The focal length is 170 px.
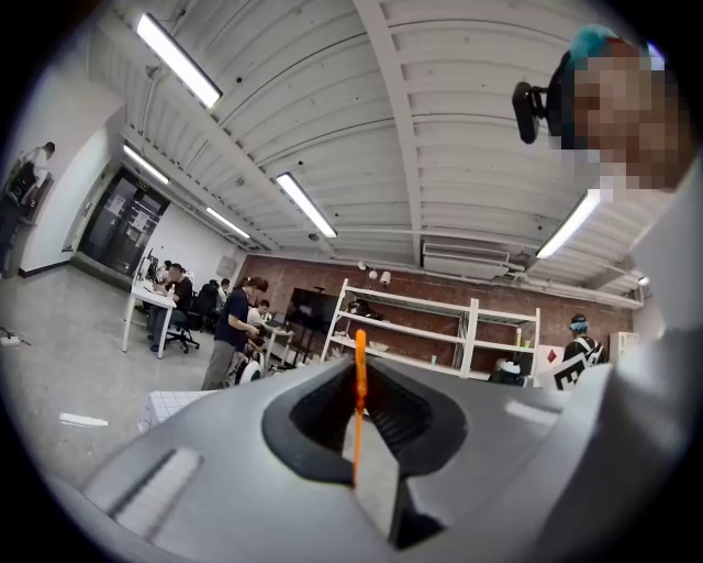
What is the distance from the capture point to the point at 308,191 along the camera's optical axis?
229.2cm

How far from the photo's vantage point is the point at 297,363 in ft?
10.008

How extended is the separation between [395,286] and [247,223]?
4.030m

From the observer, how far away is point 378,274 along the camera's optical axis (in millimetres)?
3392

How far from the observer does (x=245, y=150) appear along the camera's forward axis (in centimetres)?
164.5

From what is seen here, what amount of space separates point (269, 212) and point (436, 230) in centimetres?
319.5

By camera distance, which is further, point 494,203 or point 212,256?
point 212,256

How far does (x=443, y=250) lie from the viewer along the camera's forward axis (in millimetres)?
2350

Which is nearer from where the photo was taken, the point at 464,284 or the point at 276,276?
the point at 464,284

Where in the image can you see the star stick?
[358,407]

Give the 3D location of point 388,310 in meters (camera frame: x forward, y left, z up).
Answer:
(3.016, -0.619, -0.584)

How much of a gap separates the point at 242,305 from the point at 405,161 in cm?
202.3

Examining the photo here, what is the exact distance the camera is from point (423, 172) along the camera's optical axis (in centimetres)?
148.8

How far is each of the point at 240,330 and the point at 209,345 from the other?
2297 millimetres

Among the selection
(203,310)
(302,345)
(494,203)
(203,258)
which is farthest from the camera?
(203,258)

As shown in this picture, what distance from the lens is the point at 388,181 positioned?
176.4cm

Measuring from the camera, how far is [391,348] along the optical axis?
9.043 ft

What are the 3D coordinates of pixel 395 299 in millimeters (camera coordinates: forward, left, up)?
(2481, -627, -312)
